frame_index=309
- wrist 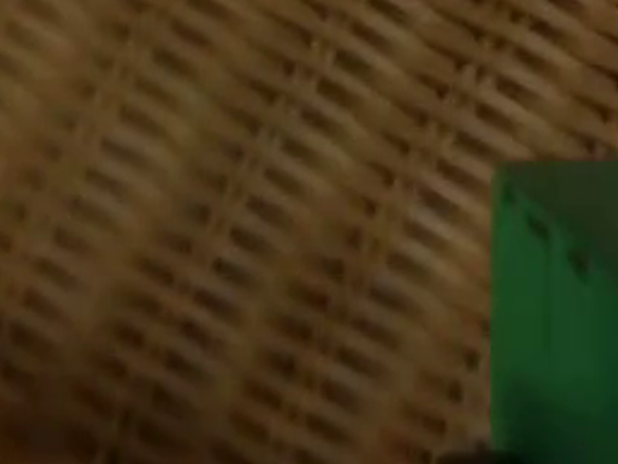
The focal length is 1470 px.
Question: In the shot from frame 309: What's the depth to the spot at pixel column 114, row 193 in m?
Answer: 0.233 metres

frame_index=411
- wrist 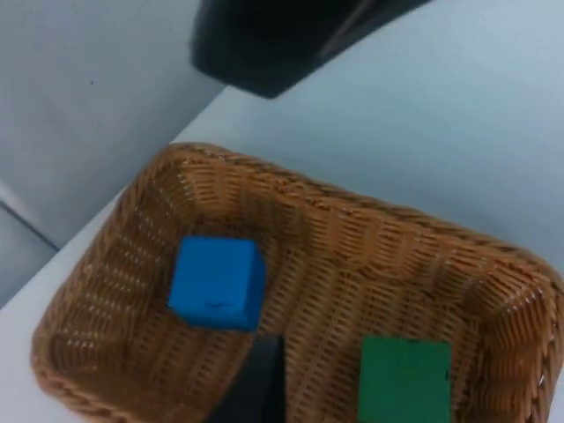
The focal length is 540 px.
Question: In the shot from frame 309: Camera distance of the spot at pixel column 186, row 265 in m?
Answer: 0.231 metres

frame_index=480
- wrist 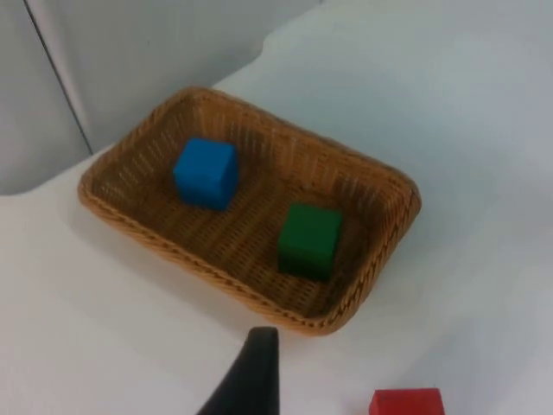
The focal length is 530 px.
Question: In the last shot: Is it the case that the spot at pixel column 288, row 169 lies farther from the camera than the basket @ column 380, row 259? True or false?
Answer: true

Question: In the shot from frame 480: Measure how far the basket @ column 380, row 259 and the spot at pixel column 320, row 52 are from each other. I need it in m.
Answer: 0.382 metres

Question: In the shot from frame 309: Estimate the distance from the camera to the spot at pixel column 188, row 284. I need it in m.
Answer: 0.230 metres

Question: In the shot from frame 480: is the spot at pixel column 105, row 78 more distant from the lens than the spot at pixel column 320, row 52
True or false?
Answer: false

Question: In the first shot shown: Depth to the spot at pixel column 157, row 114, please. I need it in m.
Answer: 0.235 metres

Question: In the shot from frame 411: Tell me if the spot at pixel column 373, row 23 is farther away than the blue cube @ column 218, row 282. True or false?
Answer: false

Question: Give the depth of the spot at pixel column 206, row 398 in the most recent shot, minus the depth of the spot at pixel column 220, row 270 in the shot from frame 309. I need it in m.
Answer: 0.226 metres

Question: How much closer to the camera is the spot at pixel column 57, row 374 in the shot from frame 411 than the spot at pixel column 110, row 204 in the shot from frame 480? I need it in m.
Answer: 0.199 metres

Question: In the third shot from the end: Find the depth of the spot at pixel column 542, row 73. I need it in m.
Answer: 0.239 metres

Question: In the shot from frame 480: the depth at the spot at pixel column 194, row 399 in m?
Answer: 0.456 metres

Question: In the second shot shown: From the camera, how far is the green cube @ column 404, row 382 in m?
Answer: 0.306 metres

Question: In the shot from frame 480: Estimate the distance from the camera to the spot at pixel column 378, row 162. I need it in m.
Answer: 0.525 metres

